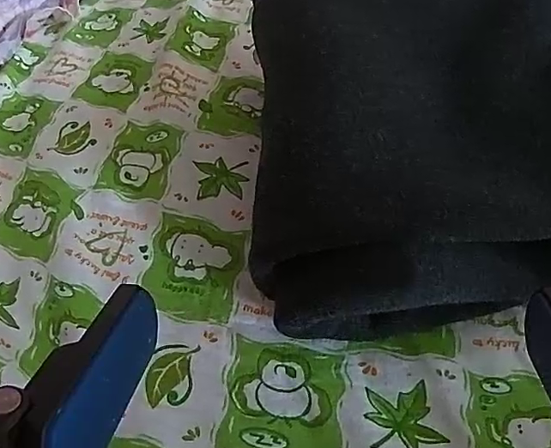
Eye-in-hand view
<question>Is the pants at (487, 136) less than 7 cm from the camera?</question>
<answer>Nope</answer>
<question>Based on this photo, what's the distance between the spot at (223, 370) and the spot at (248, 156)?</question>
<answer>10.3 cm</answer>
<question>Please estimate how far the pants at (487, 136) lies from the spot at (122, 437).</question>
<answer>15.6 cm</answer>
